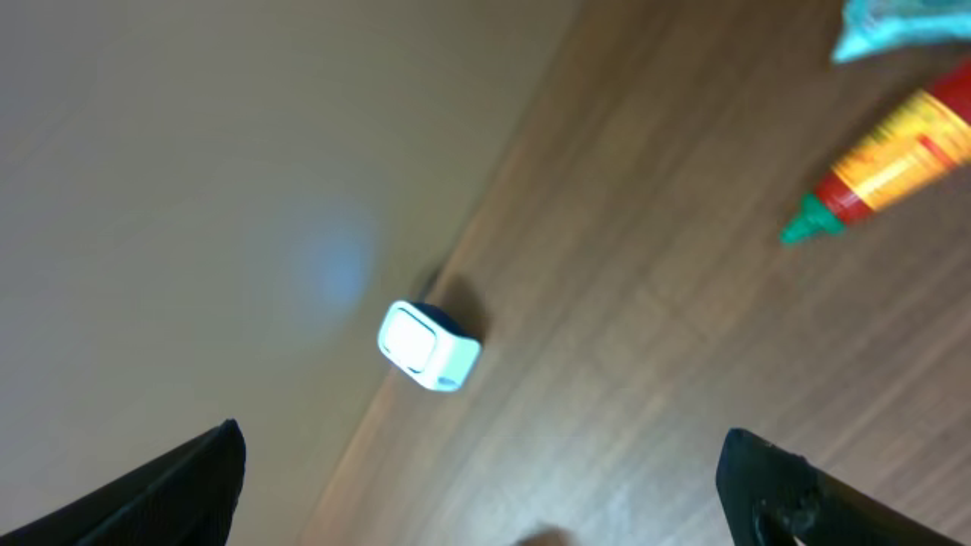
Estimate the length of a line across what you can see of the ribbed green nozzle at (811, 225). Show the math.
True size ≈ 3.9 cm
Edges: (794, 243), (829, 209)
Size in pixels = sqrt((829 - 794)^2 + (243 - 209)^2) = 49 px
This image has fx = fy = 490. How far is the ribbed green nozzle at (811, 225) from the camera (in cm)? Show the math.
Distance = focal length * true size / size in pixels = 490 * 3.9 / 49 = 39.0 cm
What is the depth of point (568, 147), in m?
0.631
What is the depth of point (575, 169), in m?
0.619
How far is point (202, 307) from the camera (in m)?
0.589
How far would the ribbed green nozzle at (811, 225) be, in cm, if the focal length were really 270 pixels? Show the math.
Distance = focal length * true size / size in pixels = 270 * 3.9 / 49 = 21.5 cm
